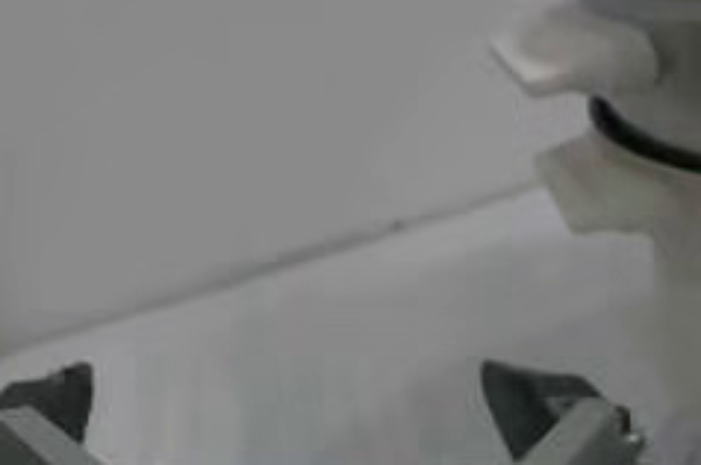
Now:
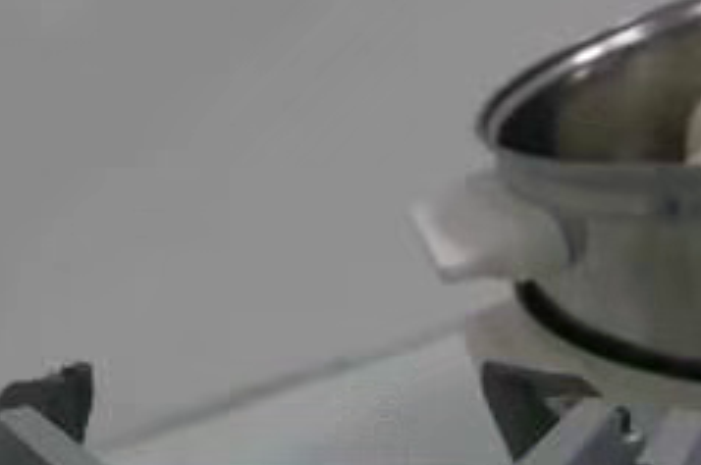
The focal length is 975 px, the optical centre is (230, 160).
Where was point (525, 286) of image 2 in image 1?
[603, 114]
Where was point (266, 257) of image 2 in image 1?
[328, 118]
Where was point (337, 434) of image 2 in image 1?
[396, 287]
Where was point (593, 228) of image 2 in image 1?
[683, 38]
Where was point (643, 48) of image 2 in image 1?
out of view
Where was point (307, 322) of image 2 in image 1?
[367, 184]
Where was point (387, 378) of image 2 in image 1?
[445, 238]
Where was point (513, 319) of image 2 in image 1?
[589, 148]
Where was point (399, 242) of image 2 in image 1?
[461, 106]
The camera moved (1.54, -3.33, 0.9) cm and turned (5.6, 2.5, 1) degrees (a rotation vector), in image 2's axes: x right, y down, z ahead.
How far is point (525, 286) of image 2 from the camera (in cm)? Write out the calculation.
Match in image 1: (603, 114)
Lens distortion: small
Corrected for the turn = (603, 114) rotated by (-5.6, -2.5, -1) degrees = (555, 203)
Disparity in y = 203 - 286 = -83 px
Pixels from centre = 203 - 160 = 43 px
Depth = (focal length * move down - pixels from centre * move ahead) / disparity = (975 * (-3.33) - 43 * 0.9) / (-83) = (-3246.75 - 38.7) / (-83) = -3285.45 / (-83) = 39.6 cm
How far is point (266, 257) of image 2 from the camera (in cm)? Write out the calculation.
Match in image 1: (328, 118)
Lens distortion: small
Corrected for the turn = (328, 118) rotated by (-5.6, -2.5, -1) degrees = (285, 212)
Disparity in y = 212 - 257 = -45 px
Pixels from centre = 212 - 160 = 52 px
Depth = (focal length * move down - pixels from centre * move ahead) / disparity = (975 * (-3.33) - 52 * 0.9) / (-45) = (-3246.75 - 46.8) / (-45) = -3293.55 / (-45) = 73.2 cm
